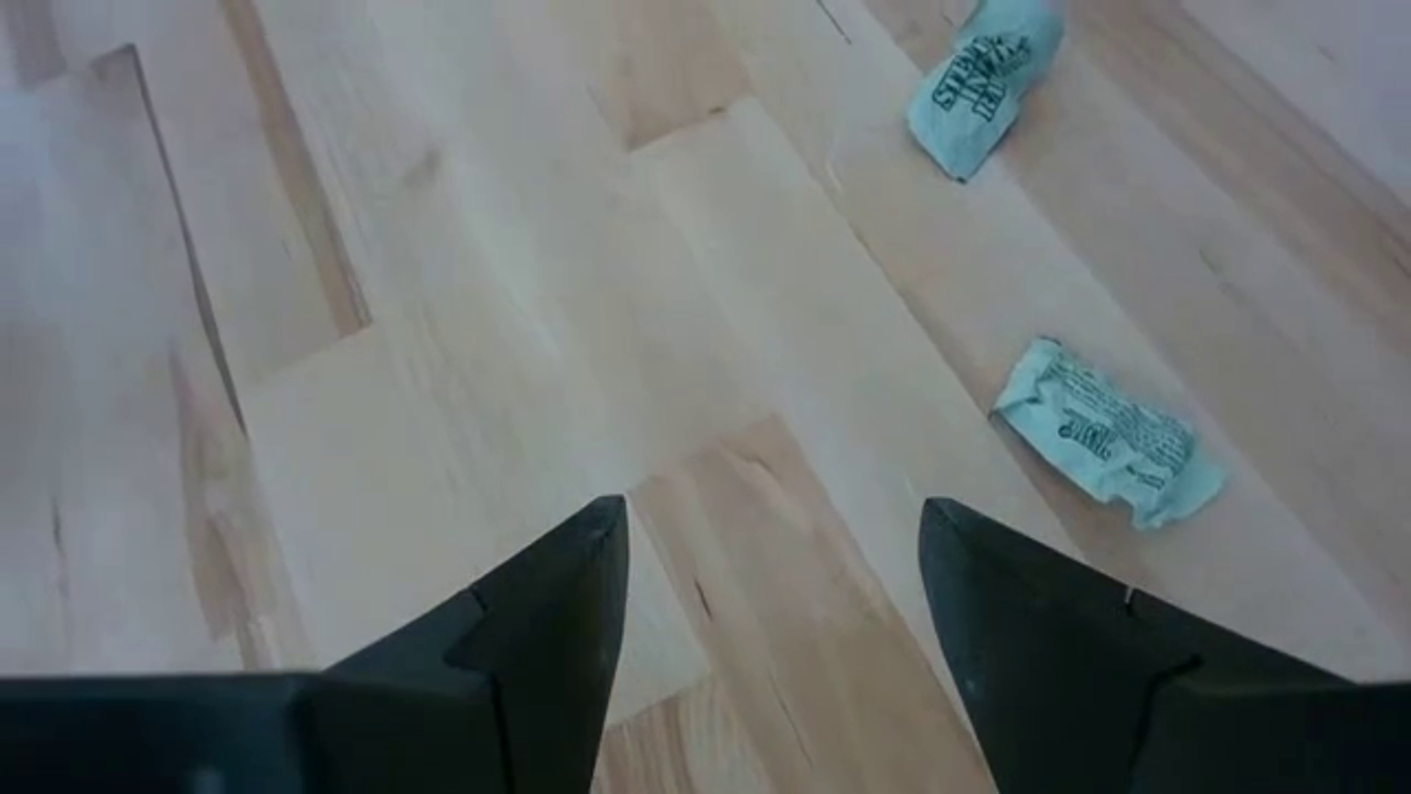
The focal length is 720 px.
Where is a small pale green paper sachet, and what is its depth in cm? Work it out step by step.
Pixel: (1125, 451)
Opposite edges: (1078, 483), (1134, 404)
Span in pixels = √((1134 - 1078)² + (483 - 404)²) = 97 px
Physical span ≈ 2.3 cm
Depth = focal length · physical span / span in pixels = 720 · 2.3 / 97 = 17.1 cm
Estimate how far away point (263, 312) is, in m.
0.209
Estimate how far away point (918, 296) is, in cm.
18.9
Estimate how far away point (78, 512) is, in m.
0.194
